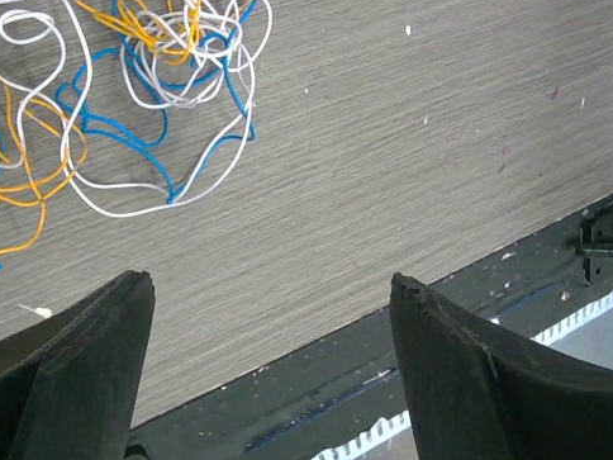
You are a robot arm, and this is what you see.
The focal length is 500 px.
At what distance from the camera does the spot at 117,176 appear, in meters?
Approximately 0.265 m
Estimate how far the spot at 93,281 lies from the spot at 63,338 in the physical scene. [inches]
Approximately 8.0 in
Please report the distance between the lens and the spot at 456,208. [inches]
Approximately 15.1 in
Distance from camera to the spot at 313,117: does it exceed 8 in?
Yes
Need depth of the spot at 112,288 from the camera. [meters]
Approximately 0.122 m
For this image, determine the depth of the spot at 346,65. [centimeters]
Approximately 30.6 cm
